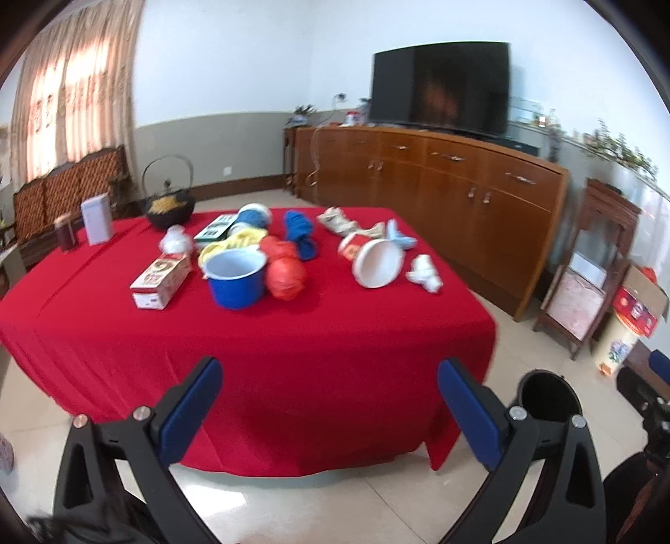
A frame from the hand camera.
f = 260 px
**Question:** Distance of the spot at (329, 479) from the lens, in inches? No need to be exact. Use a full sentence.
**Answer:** From the lens, the spot at (329, 479) is about 19 inches away.

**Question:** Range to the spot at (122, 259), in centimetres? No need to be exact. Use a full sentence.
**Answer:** The z-distance from the camera to the spot at (122, 259) is 42 centimetres.

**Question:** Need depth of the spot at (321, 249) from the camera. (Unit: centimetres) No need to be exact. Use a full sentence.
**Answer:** Along the camera's viewing axis, the spot at (321, 249) is 46 centimetres out.

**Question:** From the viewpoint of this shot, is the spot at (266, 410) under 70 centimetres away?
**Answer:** Yes

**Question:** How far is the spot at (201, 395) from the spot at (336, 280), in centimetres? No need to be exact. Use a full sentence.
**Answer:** The vector from the spot at (201, 395) to the spot at (336, 280) has a length of 30 centimetres.

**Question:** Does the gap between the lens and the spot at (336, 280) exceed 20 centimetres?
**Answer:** Yes

